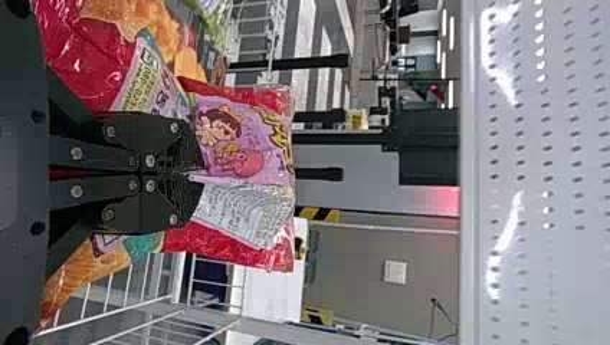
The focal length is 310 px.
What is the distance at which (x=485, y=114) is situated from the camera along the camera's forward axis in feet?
1.128

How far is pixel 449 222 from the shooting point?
187.7 cm

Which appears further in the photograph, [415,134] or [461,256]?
[415,134]

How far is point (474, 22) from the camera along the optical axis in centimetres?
36.6

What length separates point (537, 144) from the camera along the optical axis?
0.325 metres

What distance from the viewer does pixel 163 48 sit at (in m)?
0.281

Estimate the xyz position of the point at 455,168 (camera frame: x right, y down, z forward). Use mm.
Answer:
(584, -9, 1250)

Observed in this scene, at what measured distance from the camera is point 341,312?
6.250 feet

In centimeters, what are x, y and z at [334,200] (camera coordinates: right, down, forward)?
(16.0, 19.0, 202.3)

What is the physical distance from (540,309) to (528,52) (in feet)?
0.888

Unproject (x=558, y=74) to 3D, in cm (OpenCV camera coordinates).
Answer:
(26.8, -10.4, 33.2)

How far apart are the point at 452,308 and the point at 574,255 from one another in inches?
66.36

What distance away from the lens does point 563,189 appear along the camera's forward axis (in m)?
0.311

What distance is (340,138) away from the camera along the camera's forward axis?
4.338ft

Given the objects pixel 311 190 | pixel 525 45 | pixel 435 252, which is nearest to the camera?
pixel 525 45

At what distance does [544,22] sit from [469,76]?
10.0cm

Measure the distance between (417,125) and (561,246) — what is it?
3.372 ft

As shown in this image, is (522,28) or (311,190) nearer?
(522,28)

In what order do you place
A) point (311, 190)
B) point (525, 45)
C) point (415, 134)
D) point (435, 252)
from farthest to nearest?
point (311, 190) > point (435, 252) > point (415, 134) > point (525, 45)

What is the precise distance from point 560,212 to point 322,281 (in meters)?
1.807

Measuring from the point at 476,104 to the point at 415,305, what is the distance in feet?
5.672

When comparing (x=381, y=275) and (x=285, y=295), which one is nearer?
(x=285, y=295)

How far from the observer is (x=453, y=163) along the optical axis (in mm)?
1247
